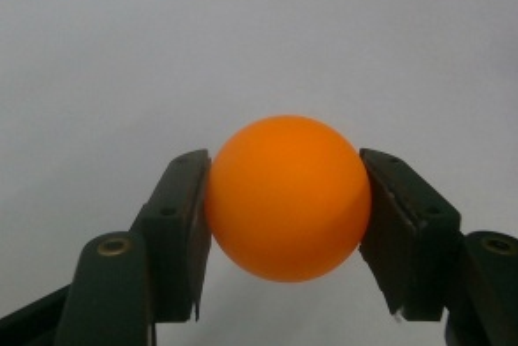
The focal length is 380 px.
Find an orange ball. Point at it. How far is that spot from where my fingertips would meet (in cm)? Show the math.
Where the fingertips would meet: pixel (279, 182), depth ~ 11.4 cm
Orange ball: pixel (289, 189), depth ~ 6.8 cm
Ahead = object depth - fingertip depth = 6.8 - 11.4 = -4.6 cm
Right of the fingertips ~ -0.2 cm
Down from the fingertips ~ -0.2 cm
Straight-line distance = sqrt(ahead**2 + right**2 + down**2) = sqrt((-4.6)**2 + (-0.2)**2 + (-0.2)**2) = 4.6 cm
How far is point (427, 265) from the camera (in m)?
0.069
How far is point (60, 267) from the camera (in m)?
0.160
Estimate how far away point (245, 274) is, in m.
0.177
